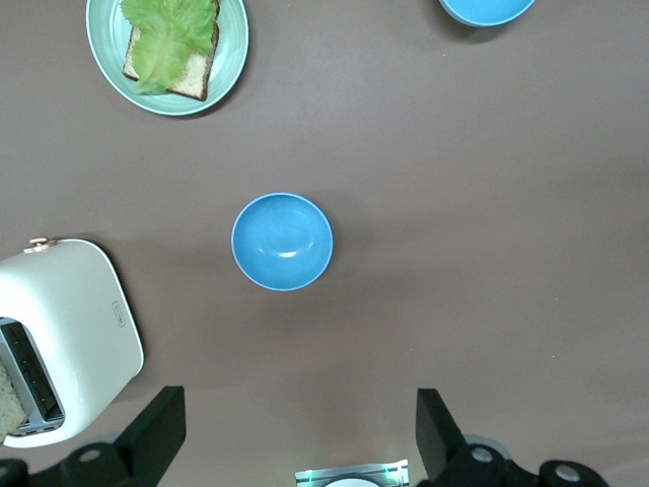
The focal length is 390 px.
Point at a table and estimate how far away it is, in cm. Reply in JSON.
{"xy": [457, 204], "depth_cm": 56.3}
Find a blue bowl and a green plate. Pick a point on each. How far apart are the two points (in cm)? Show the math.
Blue bowl: at (282, 241), depth: about 56.4 cm
Green plate: at (231, 51), depth: about 50.2 cm
Gap across the image: about 25.1 cm
Depth gap = 56.4 - 50.2 = 6.2 cm
Distance = sqrt(gap across the image^2 + depth gap^2) = sqrt(25.1^2 + 6.2^2) = 25.9 cm
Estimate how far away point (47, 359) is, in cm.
44.3
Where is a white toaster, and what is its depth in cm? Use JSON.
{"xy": [62, 339], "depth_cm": 44.8}
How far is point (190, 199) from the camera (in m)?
0.559
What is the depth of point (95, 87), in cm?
52.1
